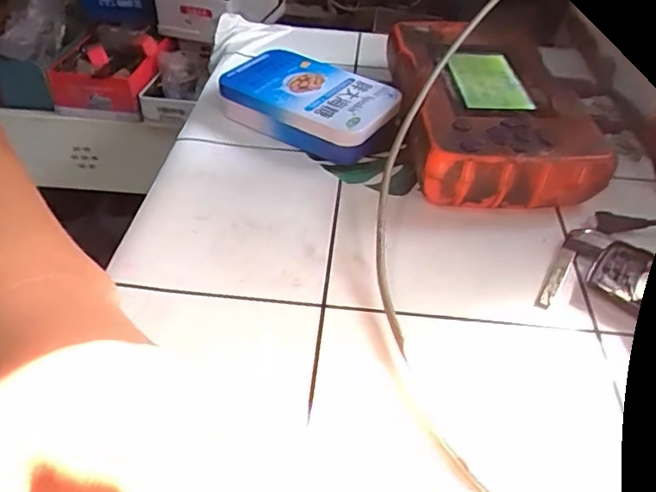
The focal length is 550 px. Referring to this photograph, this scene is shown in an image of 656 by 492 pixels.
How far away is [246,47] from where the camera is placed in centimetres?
42.5

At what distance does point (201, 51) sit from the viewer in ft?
2.076

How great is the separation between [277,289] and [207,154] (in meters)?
0.118

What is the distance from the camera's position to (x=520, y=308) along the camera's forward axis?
0.247m

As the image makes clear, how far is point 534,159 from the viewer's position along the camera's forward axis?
10.71 inches

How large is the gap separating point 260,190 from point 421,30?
0.172 meters

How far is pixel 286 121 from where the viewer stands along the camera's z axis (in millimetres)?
323

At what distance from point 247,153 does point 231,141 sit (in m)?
0.018

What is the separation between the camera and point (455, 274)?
0.849 ft

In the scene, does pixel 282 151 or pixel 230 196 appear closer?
pixel 230 196

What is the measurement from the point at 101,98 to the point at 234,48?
0.802 ft

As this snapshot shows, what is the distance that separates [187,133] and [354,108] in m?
0.106

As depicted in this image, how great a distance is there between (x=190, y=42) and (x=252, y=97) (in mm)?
379

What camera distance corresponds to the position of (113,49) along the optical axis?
63.9 cm

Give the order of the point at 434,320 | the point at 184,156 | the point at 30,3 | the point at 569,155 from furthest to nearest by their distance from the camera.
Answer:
the point at 30,3, the point at 184,156, the point at 569,155, the point at 434,320

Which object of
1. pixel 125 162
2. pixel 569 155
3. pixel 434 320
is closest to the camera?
pixel 434 320

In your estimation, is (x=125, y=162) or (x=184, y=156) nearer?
(x=184, y=156)

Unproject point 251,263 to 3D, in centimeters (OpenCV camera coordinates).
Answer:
(-3.6, 0.8, 26.1)

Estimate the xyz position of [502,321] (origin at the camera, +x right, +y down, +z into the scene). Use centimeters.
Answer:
(7.7, 3.3, 24.2)

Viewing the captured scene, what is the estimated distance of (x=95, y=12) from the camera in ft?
2.220

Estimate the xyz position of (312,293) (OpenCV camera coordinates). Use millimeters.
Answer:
(-7, 21, 250)

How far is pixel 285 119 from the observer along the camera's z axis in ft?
1.056
